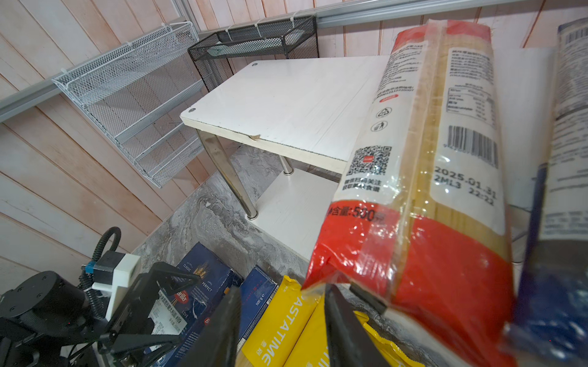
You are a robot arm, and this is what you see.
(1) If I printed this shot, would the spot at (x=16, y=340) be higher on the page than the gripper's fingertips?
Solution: No.
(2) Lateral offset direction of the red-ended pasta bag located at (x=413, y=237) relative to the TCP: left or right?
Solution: Should be right.
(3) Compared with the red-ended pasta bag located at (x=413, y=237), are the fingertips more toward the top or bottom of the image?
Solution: The fingertips are nearer the bottom of the image than the red-ended pasta bag located at (x=413, y=237).
